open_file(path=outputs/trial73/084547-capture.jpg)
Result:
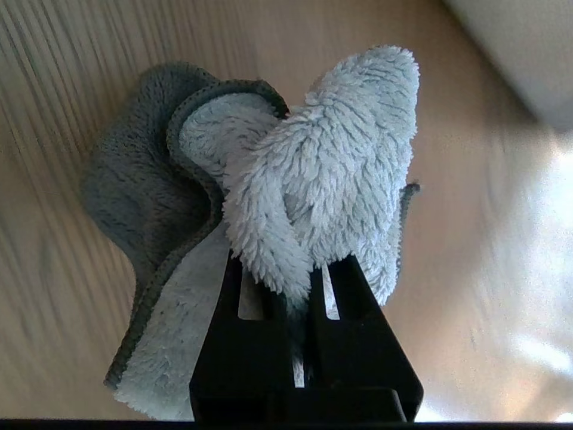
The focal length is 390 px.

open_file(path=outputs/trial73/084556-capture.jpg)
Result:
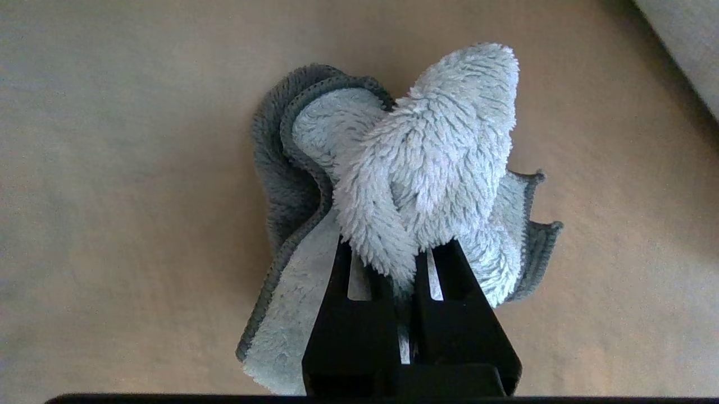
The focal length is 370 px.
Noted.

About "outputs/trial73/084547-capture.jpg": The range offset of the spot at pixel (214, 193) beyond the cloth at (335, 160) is 2.4cm.
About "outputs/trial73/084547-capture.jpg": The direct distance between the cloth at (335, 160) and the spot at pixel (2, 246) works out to 15.5cm.
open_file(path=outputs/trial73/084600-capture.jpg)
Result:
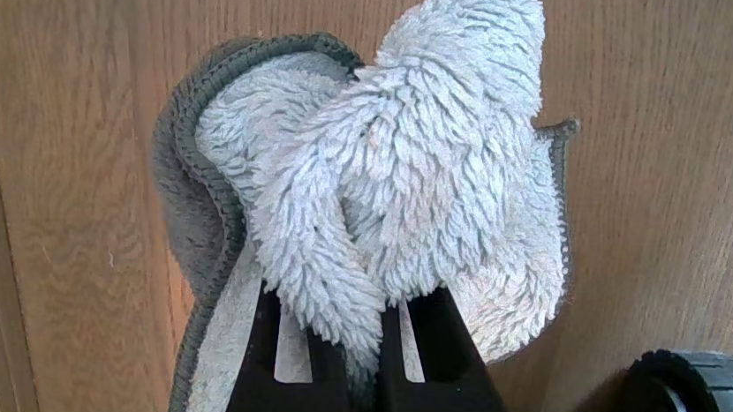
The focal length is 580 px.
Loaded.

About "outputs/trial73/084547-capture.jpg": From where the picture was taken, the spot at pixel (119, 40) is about 16.5cm away.
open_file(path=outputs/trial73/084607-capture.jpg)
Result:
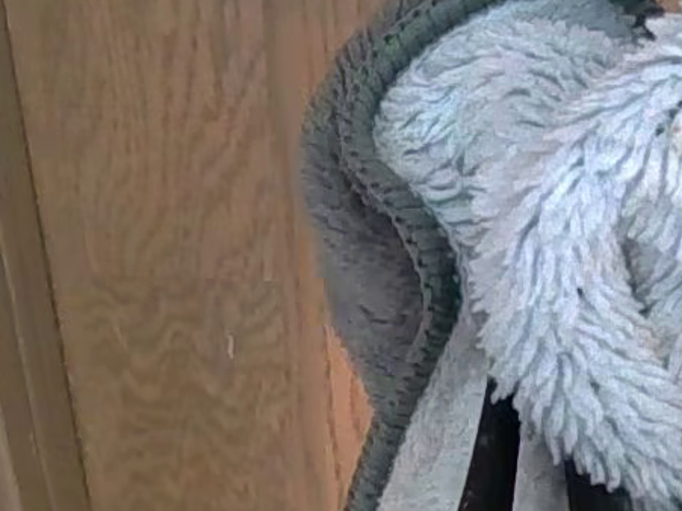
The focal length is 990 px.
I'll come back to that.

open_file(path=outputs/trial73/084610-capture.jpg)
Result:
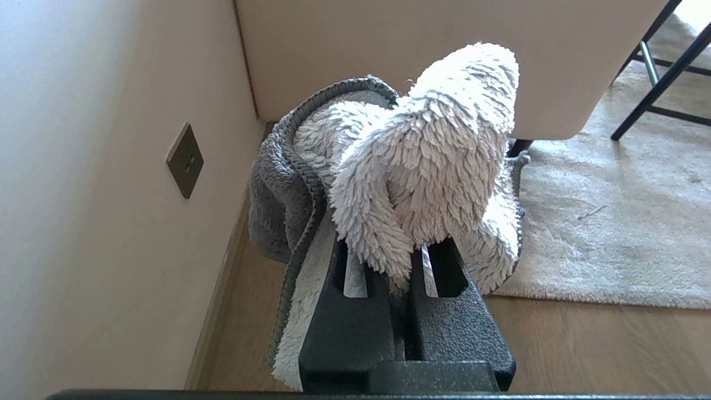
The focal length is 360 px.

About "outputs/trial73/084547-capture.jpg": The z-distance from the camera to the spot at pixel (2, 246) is 16.3cm.
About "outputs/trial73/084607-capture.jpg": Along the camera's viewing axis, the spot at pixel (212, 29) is 45.2cm out.
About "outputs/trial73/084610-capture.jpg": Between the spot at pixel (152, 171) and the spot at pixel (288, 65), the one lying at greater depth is the spot at pixel (288, 65).
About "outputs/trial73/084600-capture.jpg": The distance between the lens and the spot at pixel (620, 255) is 51.8cm.
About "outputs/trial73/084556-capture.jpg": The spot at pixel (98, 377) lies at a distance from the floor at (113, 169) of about 8.1cm.
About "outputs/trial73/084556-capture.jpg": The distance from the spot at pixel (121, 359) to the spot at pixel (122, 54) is 11.1cm.
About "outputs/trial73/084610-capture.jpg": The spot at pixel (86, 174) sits 34.1cm from the camera.
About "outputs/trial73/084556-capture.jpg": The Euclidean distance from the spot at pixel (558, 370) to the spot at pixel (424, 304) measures 20.1cm.
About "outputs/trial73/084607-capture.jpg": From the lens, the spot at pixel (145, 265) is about 50.1cm away.
